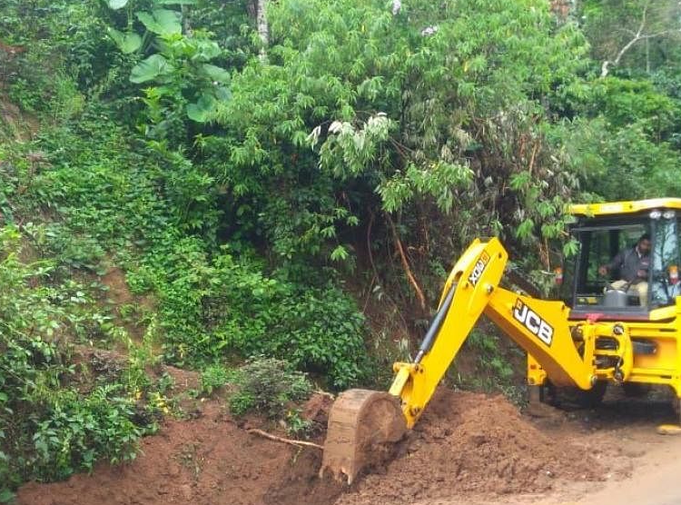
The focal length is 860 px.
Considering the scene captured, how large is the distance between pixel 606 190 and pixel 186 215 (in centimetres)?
810

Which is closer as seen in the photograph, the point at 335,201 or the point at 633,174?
the point at 335,201

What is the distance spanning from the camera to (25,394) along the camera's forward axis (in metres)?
6.08

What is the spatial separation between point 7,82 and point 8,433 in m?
7.52

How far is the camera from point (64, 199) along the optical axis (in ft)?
33.8

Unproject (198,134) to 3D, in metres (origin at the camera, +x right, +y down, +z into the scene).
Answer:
(-1.91, -1.58, 11.50)

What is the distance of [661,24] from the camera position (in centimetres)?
2202

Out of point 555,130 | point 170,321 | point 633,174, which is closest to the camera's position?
point 170,321

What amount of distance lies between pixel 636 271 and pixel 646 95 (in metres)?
11.5

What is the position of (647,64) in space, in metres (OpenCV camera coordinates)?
(8.04, -4.92, 22.89)

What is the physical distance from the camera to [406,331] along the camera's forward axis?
1108 cm

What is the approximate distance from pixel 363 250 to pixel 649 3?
13787 mm

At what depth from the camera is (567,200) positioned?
38.0 ft

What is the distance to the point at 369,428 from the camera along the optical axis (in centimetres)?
694

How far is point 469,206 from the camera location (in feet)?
35.8

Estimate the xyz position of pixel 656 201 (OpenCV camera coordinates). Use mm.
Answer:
(3680, -599, 10204)

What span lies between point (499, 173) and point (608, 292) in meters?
2.07

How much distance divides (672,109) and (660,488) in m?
16.3

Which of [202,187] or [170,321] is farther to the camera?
[202,187]

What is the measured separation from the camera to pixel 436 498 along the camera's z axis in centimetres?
699

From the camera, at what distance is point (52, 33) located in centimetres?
1357

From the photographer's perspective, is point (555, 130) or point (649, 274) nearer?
point (649, 274)

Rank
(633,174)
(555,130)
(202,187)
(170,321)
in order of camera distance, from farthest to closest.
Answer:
(633,174) → (555,130) → (202,187) → (170,321)
